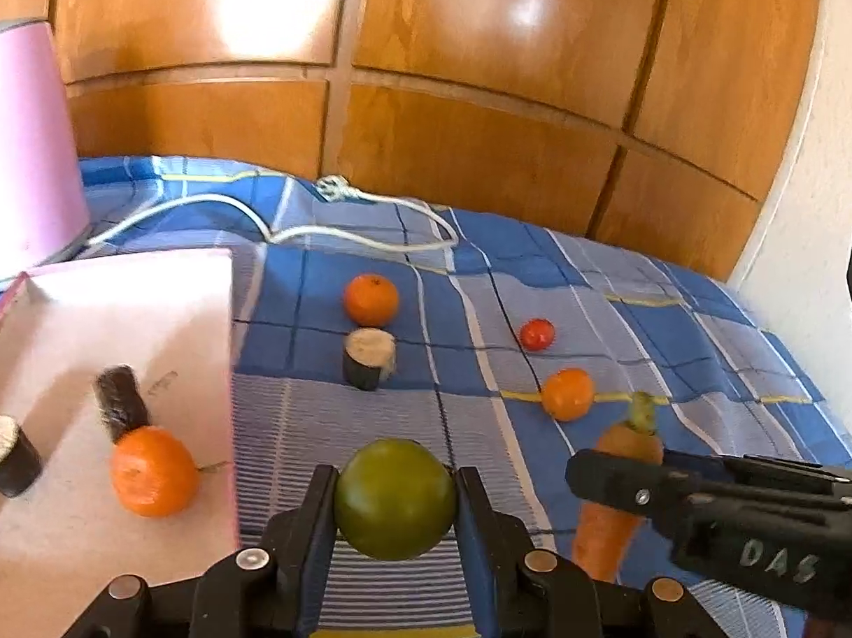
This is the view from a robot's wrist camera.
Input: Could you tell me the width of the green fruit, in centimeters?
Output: Around 3.1 cm across.
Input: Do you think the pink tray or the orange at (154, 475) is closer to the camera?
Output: Going with the orange.
